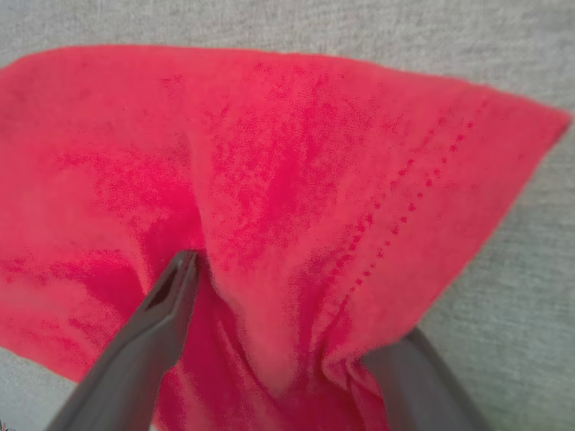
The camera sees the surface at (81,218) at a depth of 0.126 m.
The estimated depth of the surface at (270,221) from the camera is 0.092 m.
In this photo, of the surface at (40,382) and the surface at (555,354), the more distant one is the surface at (40,382).
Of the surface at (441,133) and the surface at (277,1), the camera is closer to the surface at (441,133).
